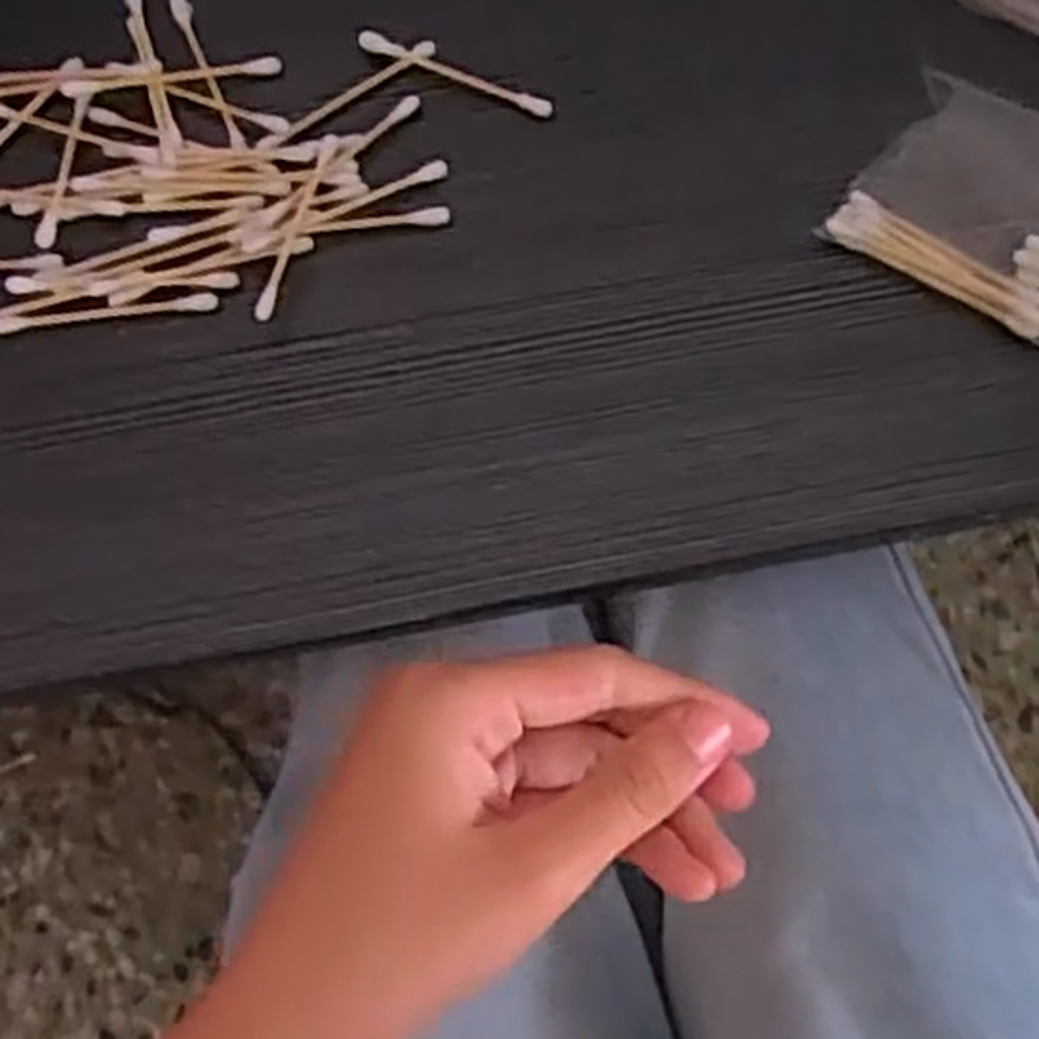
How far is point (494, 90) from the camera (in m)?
0.41
